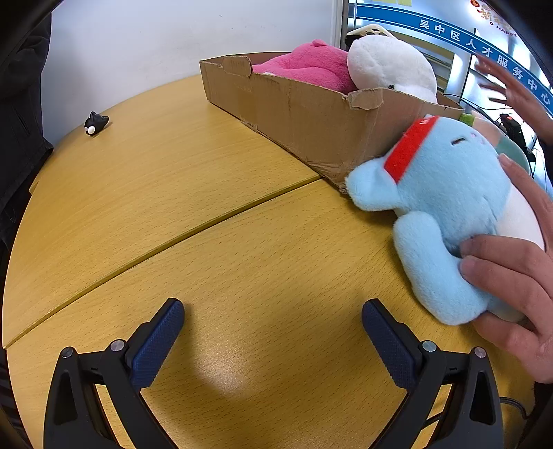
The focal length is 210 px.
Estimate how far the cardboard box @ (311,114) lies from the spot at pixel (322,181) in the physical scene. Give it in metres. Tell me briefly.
Roughly 0.060 m in a straight line.

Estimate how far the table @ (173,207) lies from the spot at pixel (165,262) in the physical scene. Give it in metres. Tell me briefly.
Roughly 0.052 m in a straight line.

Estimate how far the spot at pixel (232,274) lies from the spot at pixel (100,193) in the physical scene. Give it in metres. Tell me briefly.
Roughly 0.196 m in a straight line.

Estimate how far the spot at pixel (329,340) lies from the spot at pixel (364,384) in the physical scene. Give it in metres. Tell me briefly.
Roughly 0.035 m in a straight line.

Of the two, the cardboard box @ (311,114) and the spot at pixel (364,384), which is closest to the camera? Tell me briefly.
The spot at pixel (364,384) is closer.

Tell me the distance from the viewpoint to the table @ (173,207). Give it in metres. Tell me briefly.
Approximately 0.162 m.

